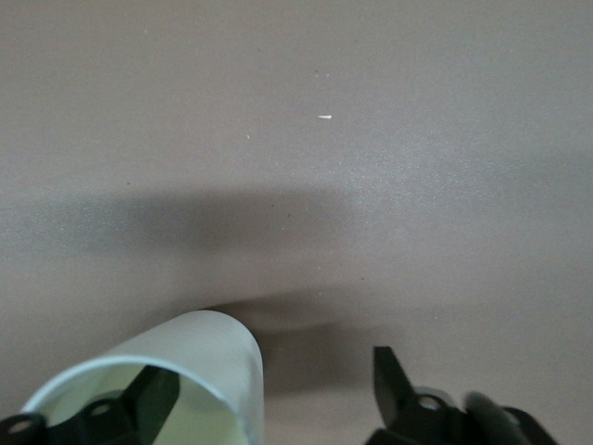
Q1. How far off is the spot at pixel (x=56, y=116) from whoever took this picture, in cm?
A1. 17.7 cm

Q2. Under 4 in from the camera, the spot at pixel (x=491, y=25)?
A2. no

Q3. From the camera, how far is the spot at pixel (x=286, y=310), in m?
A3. 0.182 m

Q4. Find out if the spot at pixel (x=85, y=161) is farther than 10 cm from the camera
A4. yes

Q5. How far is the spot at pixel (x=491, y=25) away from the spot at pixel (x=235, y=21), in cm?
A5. 12.5 cm

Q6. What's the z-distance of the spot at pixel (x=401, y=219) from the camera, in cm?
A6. 17.9 cm

